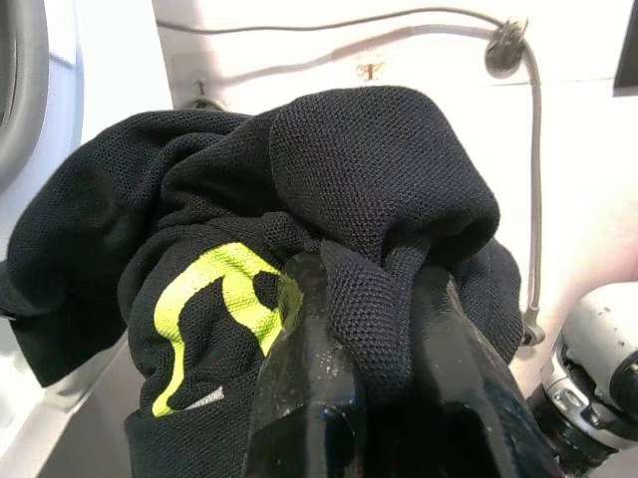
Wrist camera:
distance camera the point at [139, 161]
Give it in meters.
0.115 m
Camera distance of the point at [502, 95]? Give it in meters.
0.458 m
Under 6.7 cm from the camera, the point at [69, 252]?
No
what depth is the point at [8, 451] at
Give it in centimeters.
18.7 cm
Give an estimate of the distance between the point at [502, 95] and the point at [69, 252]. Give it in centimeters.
46.6 cm
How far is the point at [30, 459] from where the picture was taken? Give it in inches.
7.7 in
